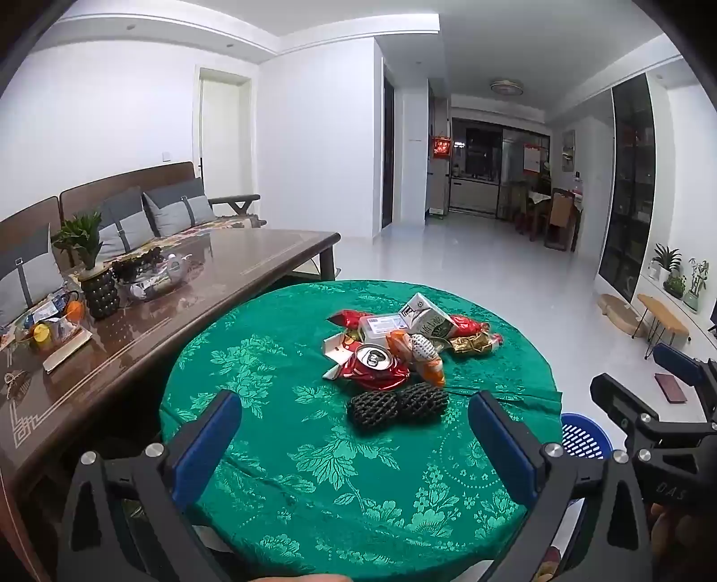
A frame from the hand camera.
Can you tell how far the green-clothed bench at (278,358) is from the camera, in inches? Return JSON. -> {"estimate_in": 17.5}
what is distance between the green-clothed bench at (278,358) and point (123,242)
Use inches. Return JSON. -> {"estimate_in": 67.0}
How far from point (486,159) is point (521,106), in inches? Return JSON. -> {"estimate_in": 56.7}
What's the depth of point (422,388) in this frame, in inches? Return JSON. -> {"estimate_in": 12.8}
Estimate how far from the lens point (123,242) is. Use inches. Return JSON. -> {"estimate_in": 50.8}
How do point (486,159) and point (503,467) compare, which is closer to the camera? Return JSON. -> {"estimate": "point (503,467)"}
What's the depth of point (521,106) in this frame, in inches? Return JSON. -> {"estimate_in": 129.9}
